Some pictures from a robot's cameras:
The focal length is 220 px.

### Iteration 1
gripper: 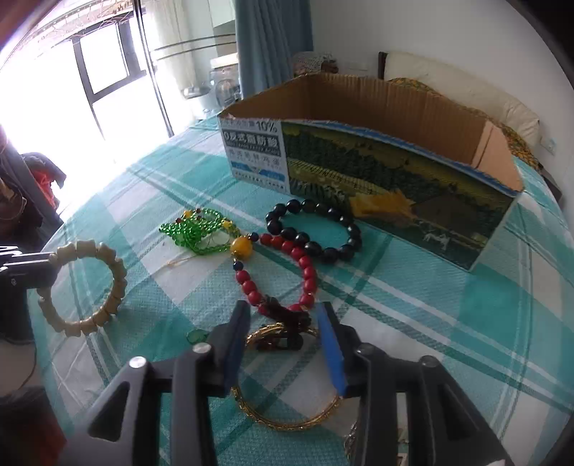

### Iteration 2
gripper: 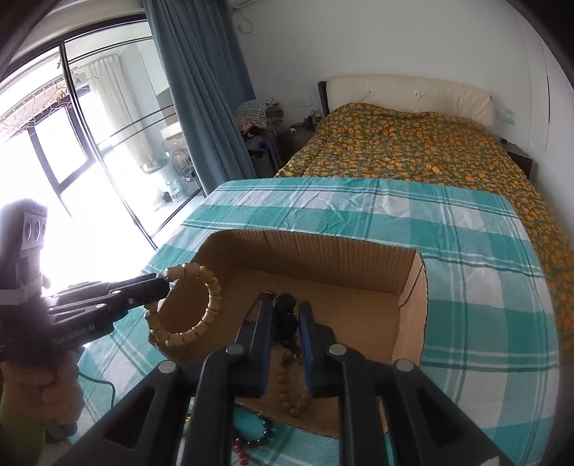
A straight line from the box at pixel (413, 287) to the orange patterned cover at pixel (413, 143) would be 1.53 m long.
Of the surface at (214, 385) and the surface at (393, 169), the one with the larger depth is the surface at (393, 169).
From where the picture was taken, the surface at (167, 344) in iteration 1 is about 0.13 m away.
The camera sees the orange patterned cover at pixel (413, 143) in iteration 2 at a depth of 1.26 m.
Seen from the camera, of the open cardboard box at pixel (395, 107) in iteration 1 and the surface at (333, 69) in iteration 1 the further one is the surface at (333, 69) in iteration 1.
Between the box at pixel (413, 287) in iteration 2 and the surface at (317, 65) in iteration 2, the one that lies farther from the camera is the surface at (317, 65) in iteration 2.
